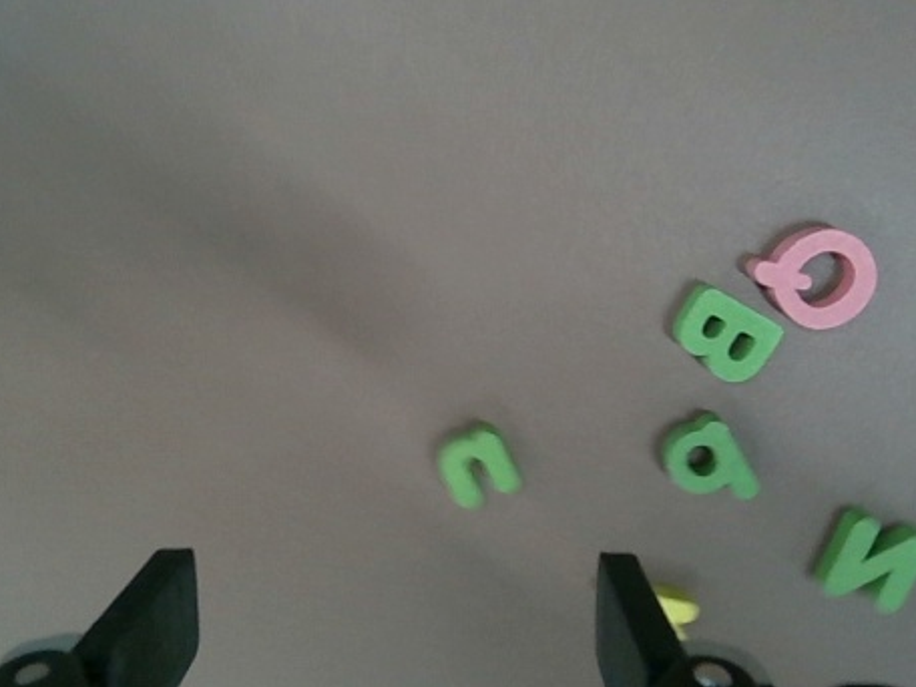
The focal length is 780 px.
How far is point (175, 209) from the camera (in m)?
0.26
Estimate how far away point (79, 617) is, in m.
0.30
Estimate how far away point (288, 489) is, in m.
0.28
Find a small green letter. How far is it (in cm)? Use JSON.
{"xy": [872, 561], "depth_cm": 27.1}
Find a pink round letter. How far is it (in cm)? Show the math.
Pixel: (780, 272)
Opposite edges: (774, 304), (869, 251)
Span in pixels = √((869 - 774)² + (304 - 251)²) = 109 px
Physical span ≈ 3.3 cm
Depth = focal length · physical span / span in pixels = 780 · 3.3 / 109 = 23.6 cm
